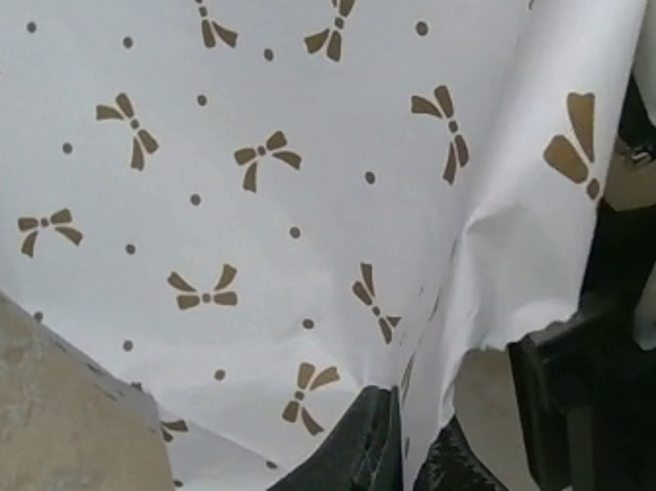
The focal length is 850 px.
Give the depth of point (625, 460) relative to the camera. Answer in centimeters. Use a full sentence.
The depth at point (625, 460) is 17.3 cm.

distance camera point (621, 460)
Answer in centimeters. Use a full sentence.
The estimated depth of point (621, 460) from the camera is 17.3 cm.

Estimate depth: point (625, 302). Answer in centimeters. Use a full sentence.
From the look of it, point (625, 302) is 15.4 cm from the camera.

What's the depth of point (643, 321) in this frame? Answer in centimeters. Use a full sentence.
Point (643, 321) appears at a camera distance of 15.3 cm.

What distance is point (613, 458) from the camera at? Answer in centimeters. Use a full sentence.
Point (613, 458) sits 17.2 cm from the camera.

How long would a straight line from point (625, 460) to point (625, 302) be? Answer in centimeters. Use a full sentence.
A straight line from point (625, 460) to point (625, 302) would be 4.1 cm long.

